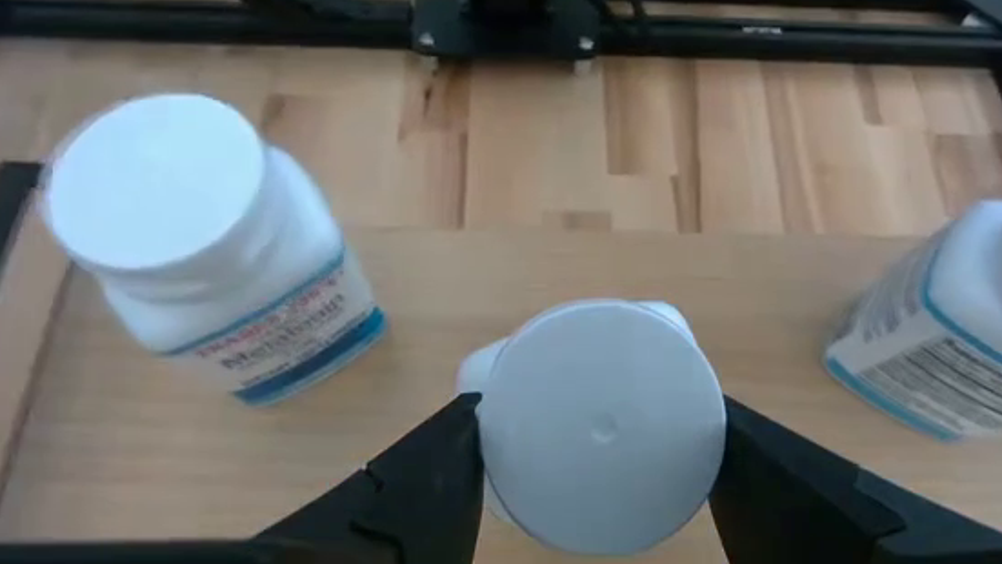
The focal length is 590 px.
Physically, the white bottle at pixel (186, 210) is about 3.4 inches in length.
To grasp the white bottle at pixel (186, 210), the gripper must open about 1.9 inches.
